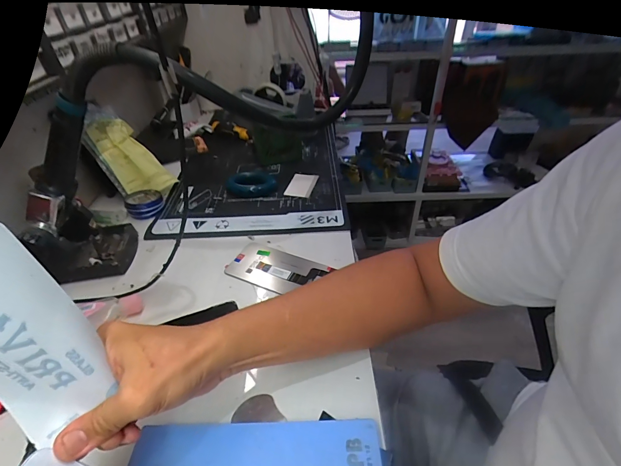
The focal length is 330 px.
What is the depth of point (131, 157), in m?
0.586
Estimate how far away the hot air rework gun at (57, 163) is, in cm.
39.3
